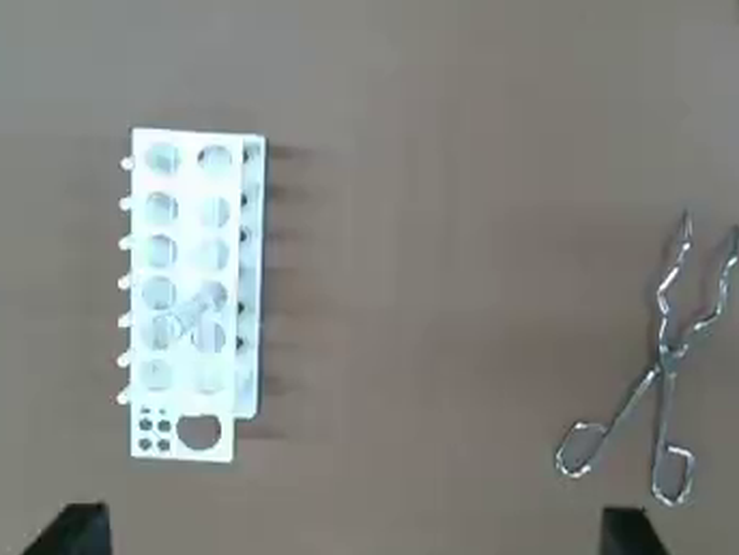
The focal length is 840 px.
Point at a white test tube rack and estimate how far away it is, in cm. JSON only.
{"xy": [194, 293], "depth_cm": 54.9}
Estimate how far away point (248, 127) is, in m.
0.63
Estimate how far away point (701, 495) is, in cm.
67.2
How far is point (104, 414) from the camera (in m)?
0.66
